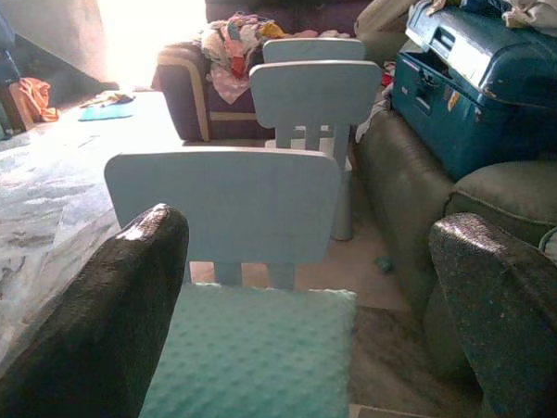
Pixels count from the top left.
camera range to the open blue suitcase at (x=472, y=78):
0.761 m
the spot at pixel (x=395, y=189) depth value:
1.007 m
measured depth of the spot at pixel (x=172, y=391):
0.461 m
the spot at pixel (x=512, y=346) z-depth:
0.070 m
measured depth of the spot at pixel (x=445, y=255):
0.093 m
